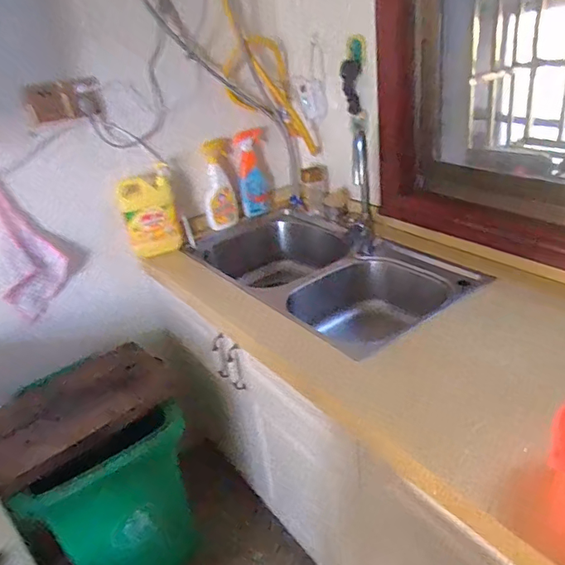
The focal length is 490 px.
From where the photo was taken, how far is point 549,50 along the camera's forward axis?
158.3 centimetres

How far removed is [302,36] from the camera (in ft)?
4.556

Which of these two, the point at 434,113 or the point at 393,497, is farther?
the point at 434,113

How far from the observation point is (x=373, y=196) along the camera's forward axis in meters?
1.370

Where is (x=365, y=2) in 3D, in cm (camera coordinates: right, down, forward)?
(22.1, -74.5, 130.5)

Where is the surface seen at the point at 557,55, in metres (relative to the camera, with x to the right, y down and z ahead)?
(0.877, -0.723, 1.568)

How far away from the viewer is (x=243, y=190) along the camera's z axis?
5.007ft

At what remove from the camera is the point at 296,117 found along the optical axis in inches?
59.36

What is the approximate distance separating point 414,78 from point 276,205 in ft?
2.093

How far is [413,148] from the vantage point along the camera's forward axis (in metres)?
1.324

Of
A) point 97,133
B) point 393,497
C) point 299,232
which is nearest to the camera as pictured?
point 393,497

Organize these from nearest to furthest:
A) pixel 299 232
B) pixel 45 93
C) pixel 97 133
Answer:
1. pixel 45 93
2. pixel 97 133
3. pixel 299 232

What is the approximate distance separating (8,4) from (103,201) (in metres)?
0.499

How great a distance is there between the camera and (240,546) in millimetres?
1435

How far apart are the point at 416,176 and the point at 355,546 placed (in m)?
0.925

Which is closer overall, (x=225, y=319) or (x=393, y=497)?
(x=393, y=497)

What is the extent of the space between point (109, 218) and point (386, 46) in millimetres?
866

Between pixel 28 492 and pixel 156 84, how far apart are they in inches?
41.18

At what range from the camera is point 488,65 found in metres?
1.548

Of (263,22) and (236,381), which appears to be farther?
(263,22)

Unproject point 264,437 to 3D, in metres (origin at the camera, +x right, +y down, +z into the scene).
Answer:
(-0.047, 0.406, 1.284)

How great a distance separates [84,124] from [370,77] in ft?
2.451

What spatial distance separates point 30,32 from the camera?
3.501ft
